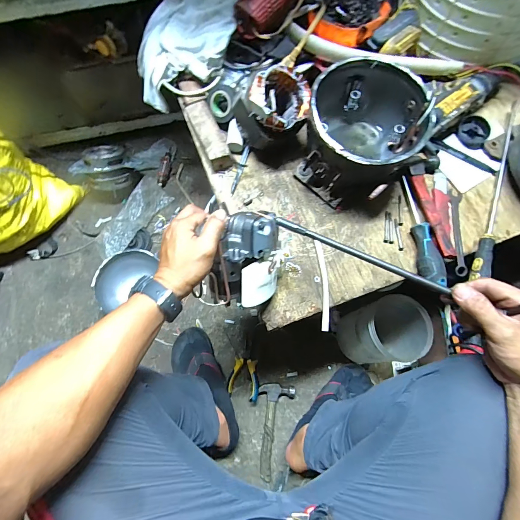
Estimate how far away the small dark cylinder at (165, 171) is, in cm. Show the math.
Edges: (169, 151), (161, 187)
Actual span: about 10.8 cm
Apparent span = sqrt((169 - 161)^2 + (187 - 151)^2) = 37 px
Focal length: about 300 px
Depth = focal length * actual span / apparent span = 300 * 10.8 / 37 = 87.6 cm
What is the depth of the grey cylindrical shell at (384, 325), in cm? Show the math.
Edges: (335, 329), (433, 329)
Actual span: about 22.3 cm
Apparent span = 433 - 335 = 98 px
Depth = focal length * actual span / apparent span = 300 * 22.3 / 98 = 68.3 cm
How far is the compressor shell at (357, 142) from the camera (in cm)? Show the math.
Edges: (368, 57), (369, 197)
Actual span: about 22.9 cm
Apparent span = sqrt((369 - 368)^2 + (197 - 57)^2) = 140 px
Depth = focal length * actual span / apparent span = 300 * 22.9 / 140 = 49.1 cm
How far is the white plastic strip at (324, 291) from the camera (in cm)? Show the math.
Edges: (319, 242), (326, 331)
Actual span: about 14.5 cm
Apparent span = sqrt((326 - 319)^2 + (331 - 242)^2) = 89 px
Depth = focal length * actual span / apparent span = 300 * 14.5 / 89 = 48.9 cm
